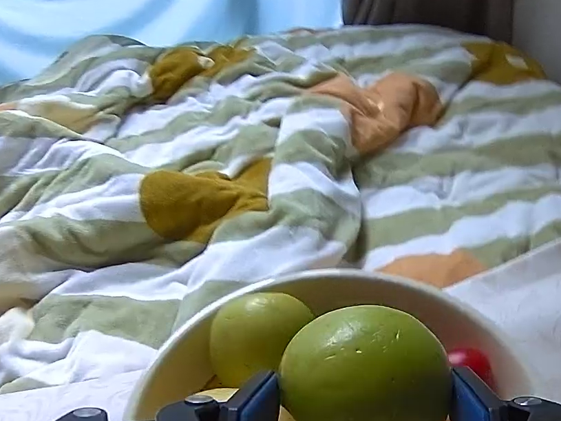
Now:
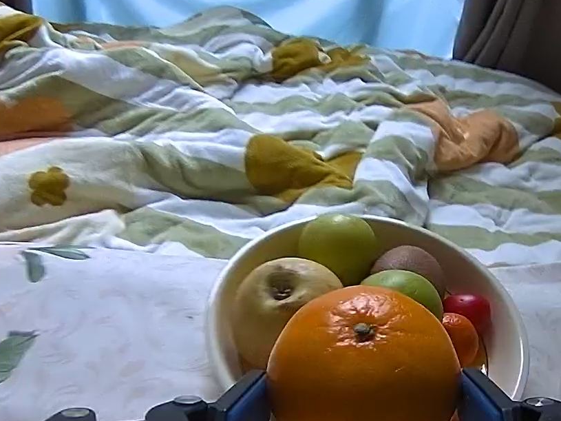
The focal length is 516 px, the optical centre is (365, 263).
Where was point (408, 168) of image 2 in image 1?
[326, 163]
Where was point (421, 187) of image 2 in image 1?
[347, 180]
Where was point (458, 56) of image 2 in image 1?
[348, 21]
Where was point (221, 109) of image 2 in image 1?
[104, 155]
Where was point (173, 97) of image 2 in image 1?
[52, 155]
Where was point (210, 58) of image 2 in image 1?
[85, 99]
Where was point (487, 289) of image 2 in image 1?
[476, 333]
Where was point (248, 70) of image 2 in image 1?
[127, 99]
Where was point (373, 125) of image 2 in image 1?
[275, 123]
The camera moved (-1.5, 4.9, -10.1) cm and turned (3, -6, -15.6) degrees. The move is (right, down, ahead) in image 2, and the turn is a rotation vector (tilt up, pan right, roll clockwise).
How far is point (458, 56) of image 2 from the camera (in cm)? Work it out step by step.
Same point in image 1: (348, 21)
Lens distortion: too large to triangulate
Depth by eye ≈ 141.7 cm
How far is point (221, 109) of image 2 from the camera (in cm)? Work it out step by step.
Same point in image 1: (104, 155)
Lens distortion: too large to triangulate
Depth by eye ≈ 79.5 cm
